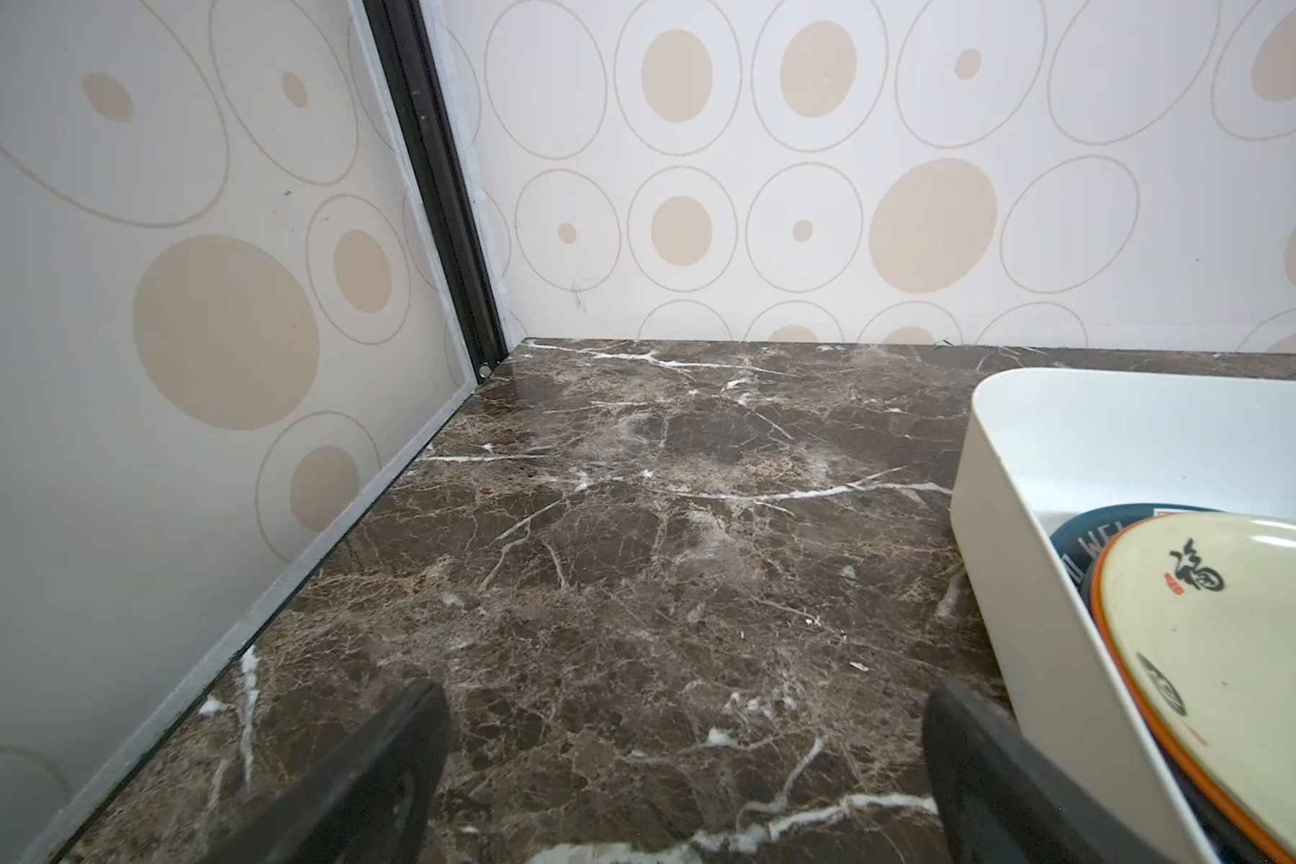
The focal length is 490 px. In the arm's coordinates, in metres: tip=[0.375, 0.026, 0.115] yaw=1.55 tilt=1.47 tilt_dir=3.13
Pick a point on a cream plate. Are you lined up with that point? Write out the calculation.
Cream plate: at (1258, 636)
Where the gripper would land if it went straight down: below the image
Offset right in the image ≈ 0.205 m
Offset up in the image ≈ 0.054 m
Image right, in the arm's axes = (cos(yaw), sin(yaw)) = (cos(1.55), sin(1.55)) = (0.021, 1.000)
Image up, in the arm's axes = (-sin(yaw), cos(yaw)) = (-1.000, 0.021)
Move = offset right × image right + offset up × image up = 0.205 × (0.021, 1.000) + 0.054 × (-1.000, 0.021) = (-0.050, 0.206) m
Target = tip + move = (0.375, 0.026) + (-0.050, 0.206) = (0.325, 0.232) m
Distance to move = √((-0.050)² + 0.206²) = 0.212 m
Lined up (within 0.02 m)? 0.212 ≥ 0.02, so no
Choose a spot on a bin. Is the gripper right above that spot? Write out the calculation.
Bin: at (1001, 539)
Where the gripper would land if it went straight down: below the image
Offset right in the image ≈ 0.130 m
Offset up in the image ≈ 0.092 m
Image right, in the arm's axes = (cos(yaw), sin(yaw)) = (cos(1.55), sin(1.55)) = (0.021, 1.000)
Image up, in the arm's axes = (-sin(yaw), cos(yaw)) = (-1.000, 0.021)
Move = offset right × image right + offset up × image up = 0.130 × (0.021, 1.000) + 0.092 × (-1.000, 0.021) = (-0.089, 0.132) m
Target = tip + move = (0.375, 0.026) + (-0.089, 0.132) = (0.286, 0.158) m
Distance to move = √((-0.089)² + 0.132²) = 0.159 m
Lined up (within 0.02 m)? 0.159 ≥ 0.02, so no
